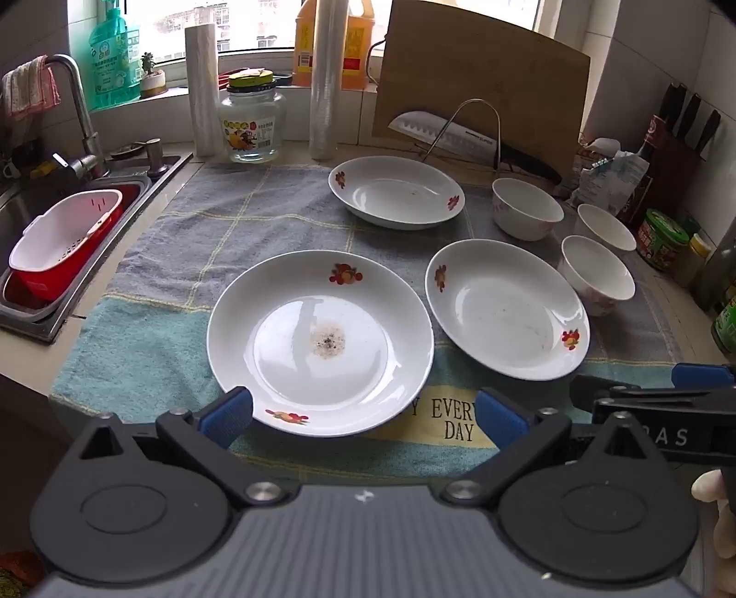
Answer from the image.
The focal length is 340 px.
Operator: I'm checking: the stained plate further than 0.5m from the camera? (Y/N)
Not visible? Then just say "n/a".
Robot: N
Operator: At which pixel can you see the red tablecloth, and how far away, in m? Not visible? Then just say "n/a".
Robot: n/a
